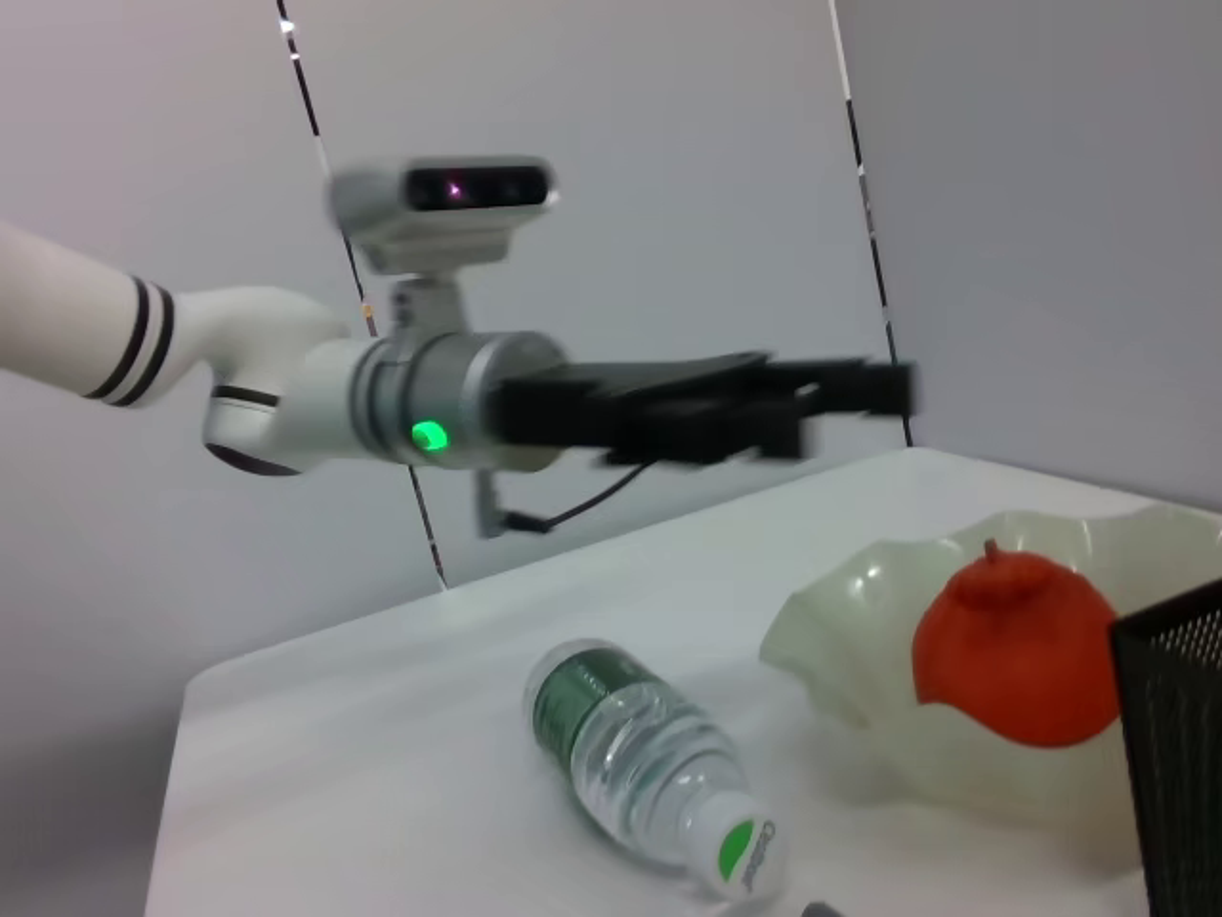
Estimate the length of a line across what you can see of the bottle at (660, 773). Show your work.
True size: about 6.1 cm
Edges: (602, 831), (713, 721)
Size in pixels = sqrt((713 - 602)^2 + (831 - 721)^2) = 156 px
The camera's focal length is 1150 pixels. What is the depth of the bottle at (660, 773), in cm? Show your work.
Distance from the camera = focal length * true size / size in pixels = 1150 * 6.1 / 156 = 45.0 cm
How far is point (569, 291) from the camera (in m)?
0.882
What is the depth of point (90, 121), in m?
0.775
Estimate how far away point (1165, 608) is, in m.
0.315
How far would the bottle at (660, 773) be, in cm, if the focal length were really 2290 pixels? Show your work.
Distance from the camera = focal length * true size / size in pixels = 2290 * 6.1 / 156 = 89.5 cm
